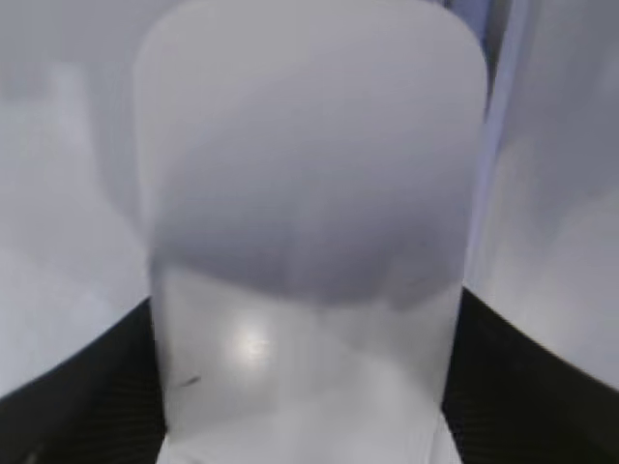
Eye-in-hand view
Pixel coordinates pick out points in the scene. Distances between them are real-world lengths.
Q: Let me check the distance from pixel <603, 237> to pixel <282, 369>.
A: 10.7 centimetres
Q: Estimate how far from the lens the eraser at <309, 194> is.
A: 8.9 centimetres
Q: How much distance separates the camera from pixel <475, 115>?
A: 8.6 centimetres
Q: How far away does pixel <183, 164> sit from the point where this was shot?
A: 8.7 centimetres
